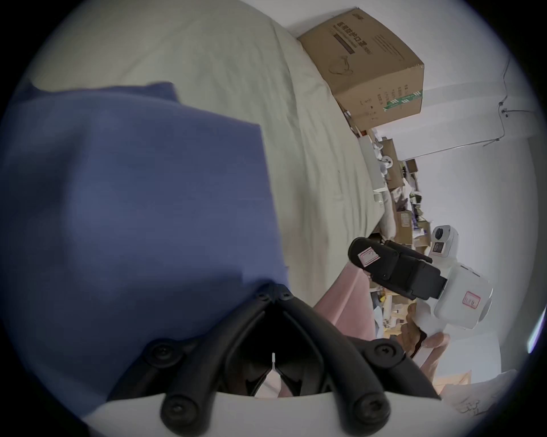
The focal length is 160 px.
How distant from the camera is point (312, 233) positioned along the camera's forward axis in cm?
19.5

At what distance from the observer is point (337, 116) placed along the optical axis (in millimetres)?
457

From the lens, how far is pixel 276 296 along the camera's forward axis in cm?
8.7

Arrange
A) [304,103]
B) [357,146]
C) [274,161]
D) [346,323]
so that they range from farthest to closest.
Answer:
[357,146], [304,103], [346,323], [274,161]

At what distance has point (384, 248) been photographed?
14.9cm

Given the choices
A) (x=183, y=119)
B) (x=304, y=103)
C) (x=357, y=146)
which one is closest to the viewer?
(x=183, y=119)

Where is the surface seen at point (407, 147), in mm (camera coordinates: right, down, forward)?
(2114, -1144, 1828)

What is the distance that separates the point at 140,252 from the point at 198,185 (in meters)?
0.055

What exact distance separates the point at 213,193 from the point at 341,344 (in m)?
0.111

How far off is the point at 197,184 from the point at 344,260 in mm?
269

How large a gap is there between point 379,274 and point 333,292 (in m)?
0.120

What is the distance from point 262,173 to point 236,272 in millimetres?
89

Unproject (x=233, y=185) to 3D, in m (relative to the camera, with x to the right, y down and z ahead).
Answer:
(-0.031, -0.025, 0.119)

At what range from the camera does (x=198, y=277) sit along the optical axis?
0.285 ft

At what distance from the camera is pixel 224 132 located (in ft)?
0.393

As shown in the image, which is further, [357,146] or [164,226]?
[357,146]

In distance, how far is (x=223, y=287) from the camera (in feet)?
0.314

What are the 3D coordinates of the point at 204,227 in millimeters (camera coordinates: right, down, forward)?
(-43, 5, 95)

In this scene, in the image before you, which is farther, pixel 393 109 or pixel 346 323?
pixel 393 109

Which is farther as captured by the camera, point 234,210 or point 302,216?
point 302,216

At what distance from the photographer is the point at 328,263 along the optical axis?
0.221 metres

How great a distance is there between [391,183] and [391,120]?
2.532 feet

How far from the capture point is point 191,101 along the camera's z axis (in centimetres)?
9.9
